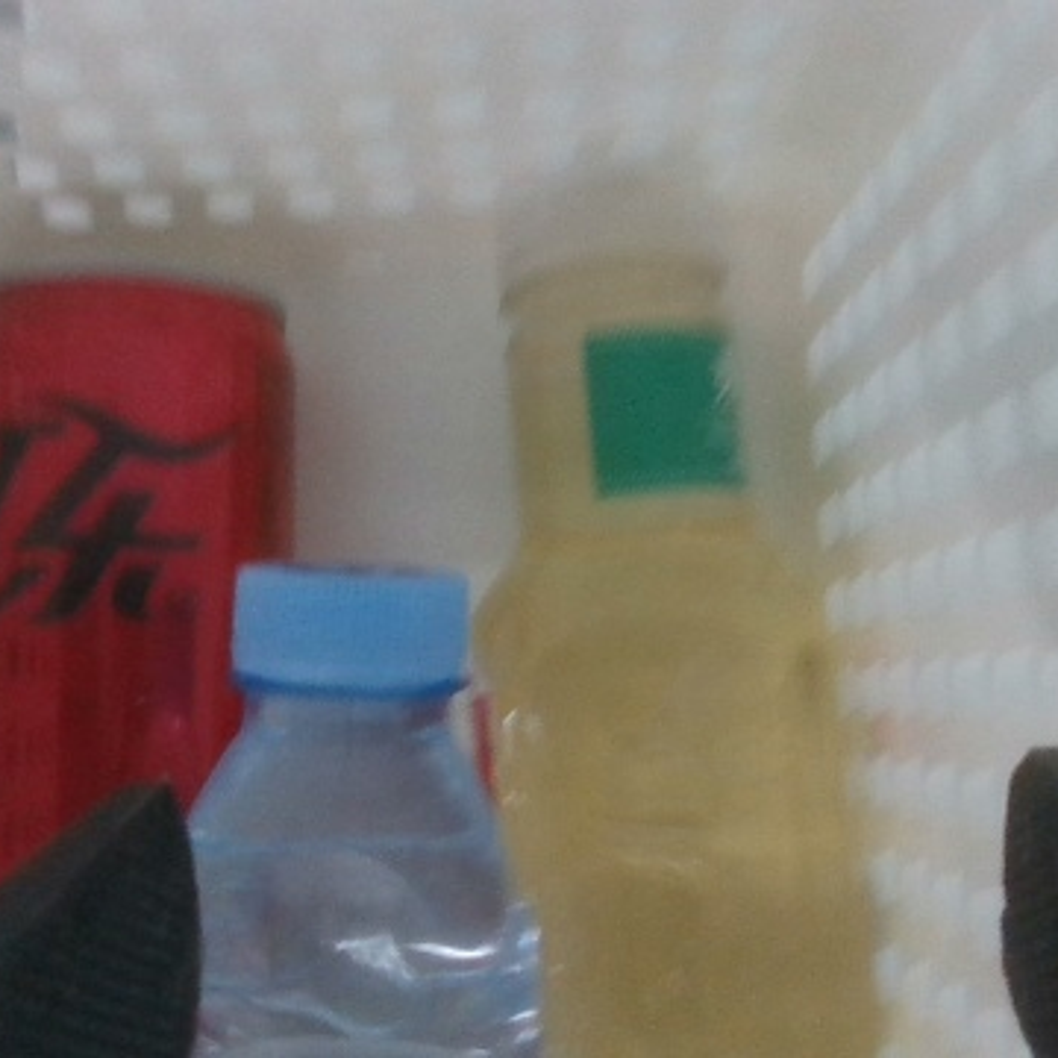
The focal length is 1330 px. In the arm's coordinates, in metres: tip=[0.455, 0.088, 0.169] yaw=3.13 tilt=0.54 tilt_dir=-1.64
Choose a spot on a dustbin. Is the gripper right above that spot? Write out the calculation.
Dustbin: pixel (953, 442)
Going straight down, the gripper lands at: (583, 826)
Error right in the image ≈ 0.060 m
Error up in the image ≈ 0.058 m
Image right, in the arm's axes = (cos(yaw), sin(yaw)) = (cos(3.13), sin(3.13)) = (-1.000, 0.012)
Image up, in the arm's axes = (-sin(yaw), cos(yaw)) = (-0.012, -1.000)
Move = error right * image right + error up * image up = 0.060 * (-1.000, 0.012) + 0.058 * (-0.012, -1.000) = (-0.061, -0.057) m
New position = tip + move = (0.455, 0.088) + (-0.061, -0.057) = (0.394, 0.031) m
Length of the move = sqrt((-0.061)^2 + (-0.057)^2) = 0.083 m
Lined up (within 0.02 m)? 0.083 >= 0.02, so no
